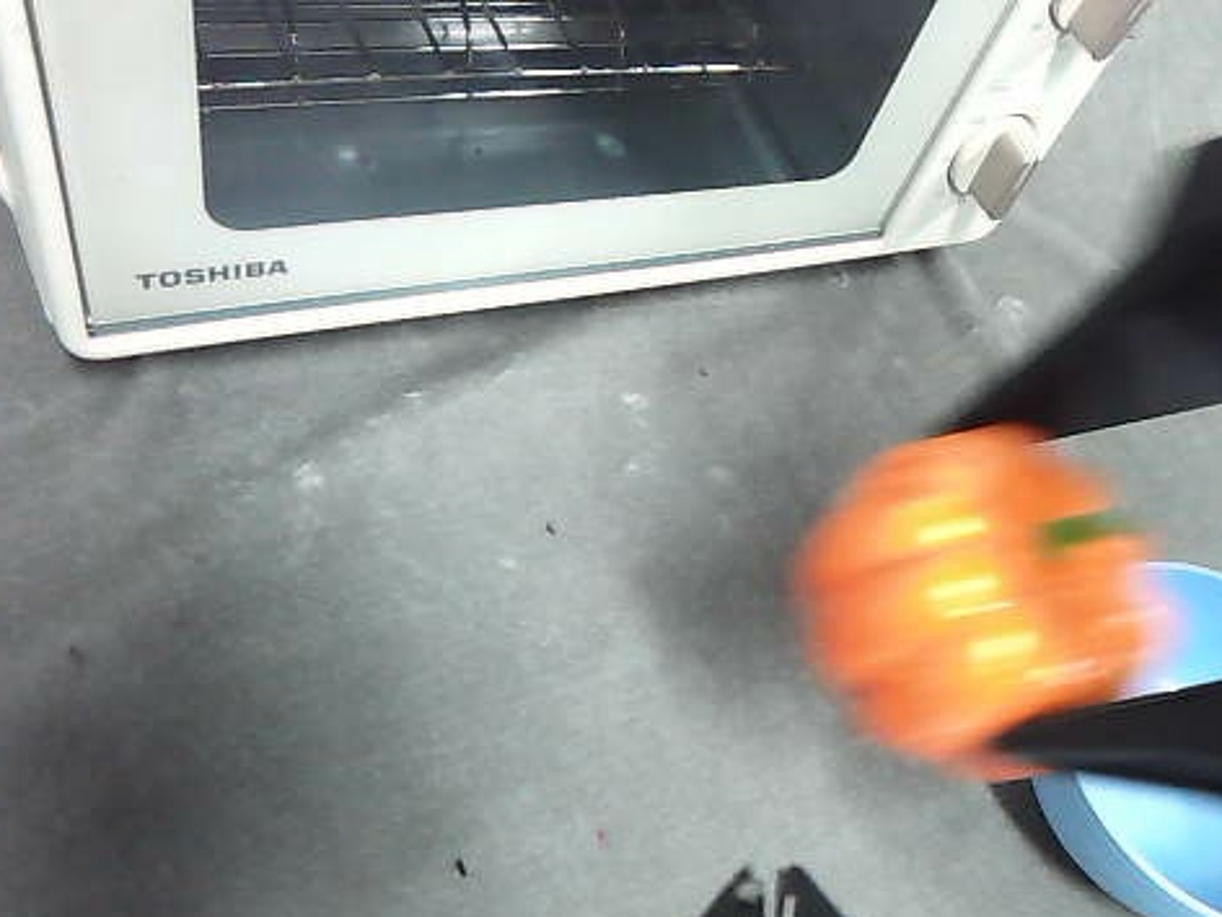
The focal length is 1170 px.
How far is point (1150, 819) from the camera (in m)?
0.44
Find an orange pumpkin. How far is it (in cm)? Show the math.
Position in the image: (974, 597)
Edges: (865, 470), (1068, 706)
Size in pixels = sqrt((1068 - 865)^2 + (706 - 470)^2) = 311 px
Actual size ≈ 6.6 cm
Distance from the camera = focal length * actual size / size in pixels = 1170 * 6.6 / 311 = 24.8 cm
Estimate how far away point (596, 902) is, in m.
0.35
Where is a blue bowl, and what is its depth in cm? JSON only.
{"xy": [1199, 861], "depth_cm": 42.9}
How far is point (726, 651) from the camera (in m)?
0.41
